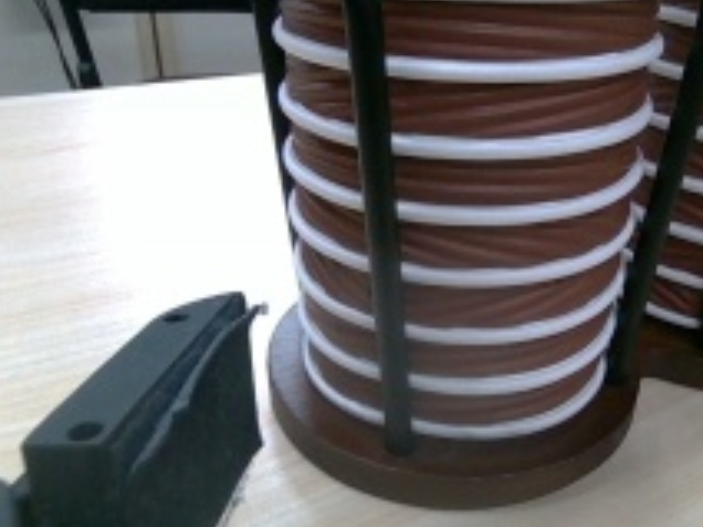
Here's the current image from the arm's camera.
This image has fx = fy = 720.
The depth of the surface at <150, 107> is 46.0 centimeters.
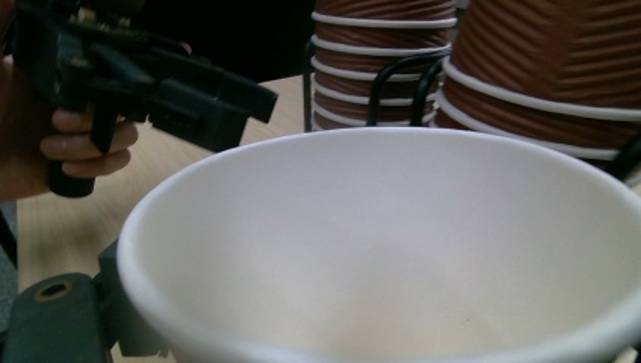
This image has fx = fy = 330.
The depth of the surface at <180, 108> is 14.4 centimeters.
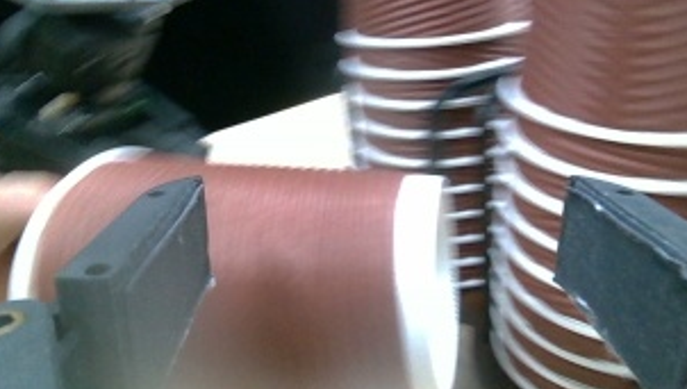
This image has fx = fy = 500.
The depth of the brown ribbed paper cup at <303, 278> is 13.1 centimeters.
